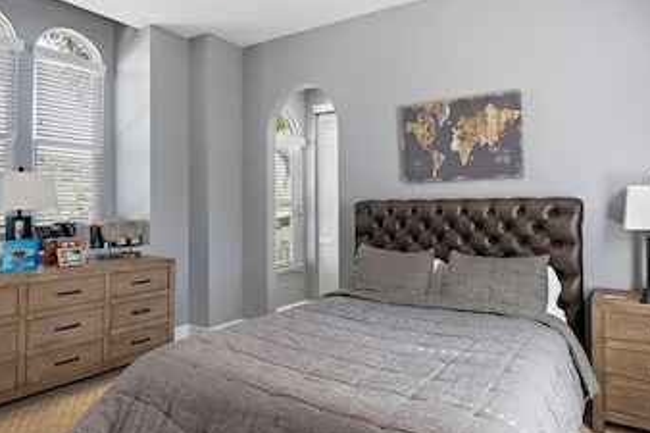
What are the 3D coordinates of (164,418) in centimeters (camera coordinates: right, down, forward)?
(-56, 71, 158)

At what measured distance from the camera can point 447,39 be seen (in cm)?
361

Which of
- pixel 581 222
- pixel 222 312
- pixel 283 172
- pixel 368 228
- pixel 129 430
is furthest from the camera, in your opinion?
pixel 283 172

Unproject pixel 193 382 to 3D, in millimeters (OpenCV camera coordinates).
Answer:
(-463, 598, 1614)

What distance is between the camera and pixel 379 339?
2.05 metres

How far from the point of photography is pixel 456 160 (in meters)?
3.49

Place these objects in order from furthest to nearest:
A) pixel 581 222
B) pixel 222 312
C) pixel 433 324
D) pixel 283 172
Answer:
1. pixel 283 172
2. pixel 222 312
3. pixel 581 222
4. pixel 433 324

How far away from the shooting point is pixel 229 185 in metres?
4.71

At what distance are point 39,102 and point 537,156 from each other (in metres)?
3.94

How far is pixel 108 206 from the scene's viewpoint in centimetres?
449

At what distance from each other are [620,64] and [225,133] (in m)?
3.38

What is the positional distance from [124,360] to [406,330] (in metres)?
2.42

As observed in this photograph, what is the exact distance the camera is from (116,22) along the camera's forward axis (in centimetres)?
458

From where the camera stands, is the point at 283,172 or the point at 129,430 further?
the point at 283,172

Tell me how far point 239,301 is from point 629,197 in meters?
3.58

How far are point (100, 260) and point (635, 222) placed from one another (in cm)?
383

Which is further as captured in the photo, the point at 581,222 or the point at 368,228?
the point at 368,228

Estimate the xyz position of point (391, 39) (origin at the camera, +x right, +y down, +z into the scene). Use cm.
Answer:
(57, -144, 390)

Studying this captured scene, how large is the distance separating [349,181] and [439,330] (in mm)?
2064

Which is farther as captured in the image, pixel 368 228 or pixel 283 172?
pixel 283 172

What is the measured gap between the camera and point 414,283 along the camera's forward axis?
3040 millimetres

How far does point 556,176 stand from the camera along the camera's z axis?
122 inches

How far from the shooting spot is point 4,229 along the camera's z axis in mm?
3523
